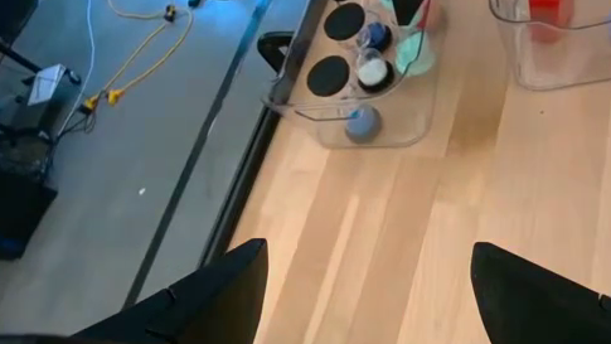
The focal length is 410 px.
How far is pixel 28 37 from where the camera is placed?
13.706 feet

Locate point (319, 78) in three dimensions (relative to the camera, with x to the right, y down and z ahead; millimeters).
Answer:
(15, -94, 415)

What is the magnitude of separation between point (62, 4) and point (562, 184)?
480.0cm

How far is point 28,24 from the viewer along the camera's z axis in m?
4.36

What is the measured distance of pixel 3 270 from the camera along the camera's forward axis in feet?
8.17

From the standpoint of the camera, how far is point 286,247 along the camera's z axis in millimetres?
469

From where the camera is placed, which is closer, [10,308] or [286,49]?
[286,49]

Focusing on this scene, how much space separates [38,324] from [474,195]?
2.39 meters

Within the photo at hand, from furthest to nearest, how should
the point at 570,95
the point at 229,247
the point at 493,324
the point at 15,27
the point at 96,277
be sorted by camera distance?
the point at 15,27, the point at 96,277, the point at 229,247, the point at 570,95, the point at 493,324

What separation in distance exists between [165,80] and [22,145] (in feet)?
4.13

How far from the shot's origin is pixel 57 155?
9.200ft

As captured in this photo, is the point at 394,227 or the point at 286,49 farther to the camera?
the point at 286,49

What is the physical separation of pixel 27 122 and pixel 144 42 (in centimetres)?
99.8

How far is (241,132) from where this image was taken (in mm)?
1965

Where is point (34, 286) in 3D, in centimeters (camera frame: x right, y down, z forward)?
(-145.5, 62.0, 224.7)

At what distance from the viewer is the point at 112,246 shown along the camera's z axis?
6.771 ft

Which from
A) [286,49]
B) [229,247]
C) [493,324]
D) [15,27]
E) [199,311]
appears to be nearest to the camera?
[199,311]

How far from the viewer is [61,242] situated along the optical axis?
2.31 meters

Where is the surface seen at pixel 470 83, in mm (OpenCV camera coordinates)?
(182, -97, 442)

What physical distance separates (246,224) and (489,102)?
31.7 cm

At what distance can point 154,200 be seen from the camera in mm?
2058

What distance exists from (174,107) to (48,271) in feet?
3.65

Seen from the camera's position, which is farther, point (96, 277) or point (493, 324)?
point (96, 277)
